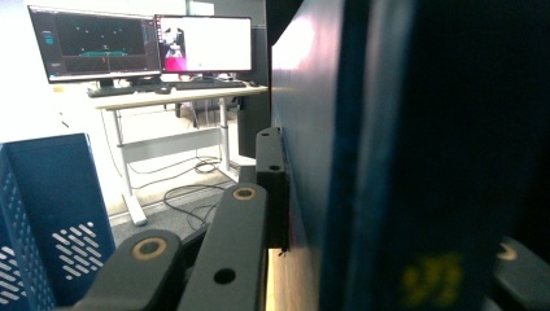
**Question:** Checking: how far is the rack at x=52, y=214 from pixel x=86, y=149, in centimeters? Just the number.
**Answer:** 10.2

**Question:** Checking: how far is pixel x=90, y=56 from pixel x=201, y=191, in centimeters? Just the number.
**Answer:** 106.9

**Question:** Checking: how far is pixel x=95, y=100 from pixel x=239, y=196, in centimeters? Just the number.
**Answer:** 166.2

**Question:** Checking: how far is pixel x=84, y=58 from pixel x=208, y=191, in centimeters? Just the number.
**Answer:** 109.2

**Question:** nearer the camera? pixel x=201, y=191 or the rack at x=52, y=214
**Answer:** rack at x=52, y=214

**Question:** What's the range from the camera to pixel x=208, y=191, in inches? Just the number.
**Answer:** 80.4

